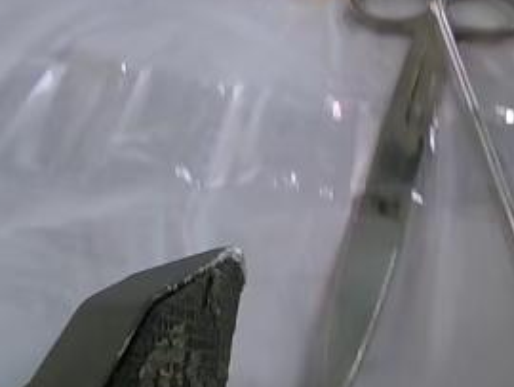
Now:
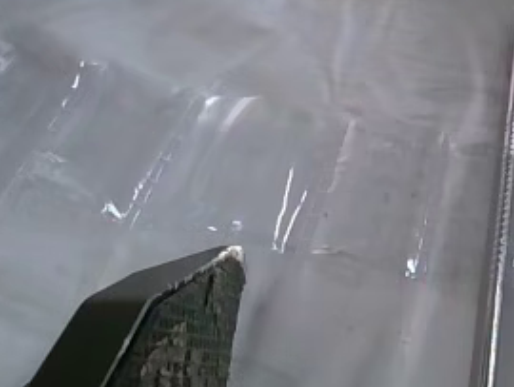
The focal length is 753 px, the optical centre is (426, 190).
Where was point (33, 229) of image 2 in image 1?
[118, 198]
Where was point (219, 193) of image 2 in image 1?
[268, 160]
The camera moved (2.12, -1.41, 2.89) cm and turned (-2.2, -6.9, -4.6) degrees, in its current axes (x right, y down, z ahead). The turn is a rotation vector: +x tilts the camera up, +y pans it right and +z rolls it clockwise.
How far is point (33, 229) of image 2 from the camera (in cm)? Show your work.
Match in image 1: (118, 198)
Lens distortion: small
With the camera's turn undone = (118, 198) rotated by (2.2, 6.9, 4.6) degrees = (221, 149)
Disparity in x = 221 - 33 = 188 px
Pixels from centre = 221 - 426 = -205 px
Depth = (focal length × move right - pixels from centre × move ahead) / disparity = (753 × 2.12 - (-205) × 2.89) / 188 = (1596.36 - (-592.45)) / 188 = 2188.81 / 188 = 11.6 cm
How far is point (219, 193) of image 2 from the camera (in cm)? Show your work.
Match in image 1: (268, 160)
Lens distortion: small
With the camera's turn undone = (268, 160) rotated by (2.2, 6.9, 4.6) degrees = (364, 123)
Disparity in x = 364 - 219 = 145 px
Pixels from centre = 364 - 426 = -62 px
Depth = (focal length × move right - pixels from centre × move ahead) / disparity = (753 × 2.12 - (-62) × 2.89) / 145 = (1596.36 - (-179.18)) / 145 = 1775.54 / 145 = 12.2 cm
